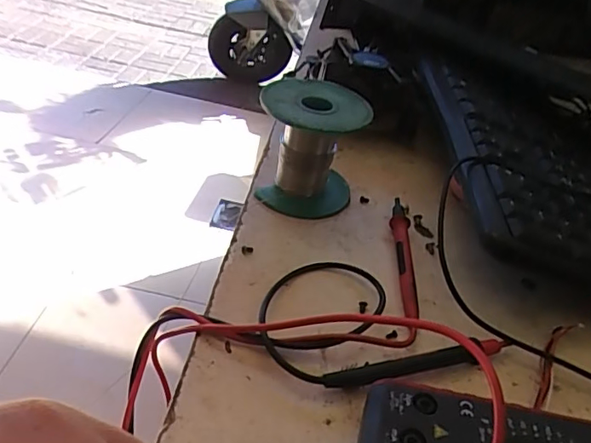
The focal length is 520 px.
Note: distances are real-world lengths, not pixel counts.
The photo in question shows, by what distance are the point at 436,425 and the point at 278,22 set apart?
67.70 inches

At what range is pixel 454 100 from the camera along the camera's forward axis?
1.307 ft

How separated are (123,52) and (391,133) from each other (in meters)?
1.857

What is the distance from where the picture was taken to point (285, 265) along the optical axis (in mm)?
294

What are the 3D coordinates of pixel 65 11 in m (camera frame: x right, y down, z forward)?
(-0.882, -0.807, 2.008)

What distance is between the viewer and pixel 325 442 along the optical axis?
0.724ft

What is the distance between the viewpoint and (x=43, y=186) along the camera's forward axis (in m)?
1.347

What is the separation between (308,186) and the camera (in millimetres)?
343

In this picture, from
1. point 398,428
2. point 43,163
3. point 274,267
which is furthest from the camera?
point 43,163

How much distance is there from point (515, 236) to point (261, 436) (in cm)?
16.3

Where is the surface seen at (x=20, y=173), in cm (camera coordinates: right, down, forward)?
(-72.2, -12.6, 137.0)

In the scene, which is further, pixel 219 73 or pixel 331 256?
pixel 219 73

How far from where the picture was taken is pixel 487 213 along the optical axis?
291 millimetres

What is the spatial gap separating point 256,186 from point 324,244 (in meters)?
0.067

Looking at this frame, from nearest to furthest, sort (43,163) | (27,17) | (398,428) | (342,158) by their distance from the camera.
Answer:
(398,428)
(342,158)
(43,163)
(27,17)

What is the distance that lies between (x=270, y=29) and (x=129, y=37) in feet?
2.038

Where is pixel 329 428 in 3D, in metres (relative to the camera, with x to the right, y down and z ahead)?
(0.015, 0.090, 0.226)

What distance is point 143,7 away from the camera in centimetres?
212.4

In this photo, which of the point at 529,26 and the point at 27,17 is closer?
the point at 529,26

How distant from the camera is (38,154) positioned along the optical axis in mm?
1436

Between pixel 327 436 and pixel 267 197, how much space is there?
163mm

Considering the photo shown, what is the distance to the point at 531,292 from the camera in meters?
0.319

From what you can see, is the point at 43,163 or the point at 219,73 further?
the point at 219,73
